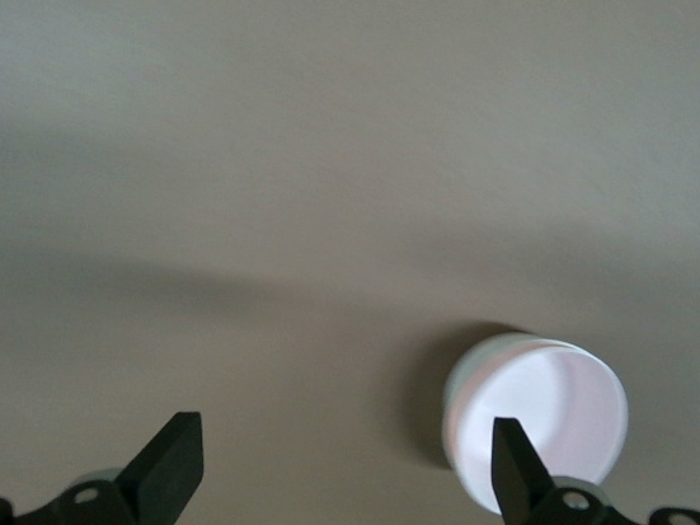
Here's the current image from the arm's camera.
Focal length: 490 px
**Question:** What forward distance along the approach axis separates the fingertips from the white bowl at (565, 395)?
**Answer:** Estimated 6.8 inches.

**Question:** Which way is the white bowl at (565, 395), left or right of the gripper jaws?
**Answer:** The answer is right.

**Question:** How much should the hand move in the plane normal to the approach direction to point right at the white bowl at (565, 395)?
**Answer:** Move the gripper 5.5 inches right and 1.9 inches down.

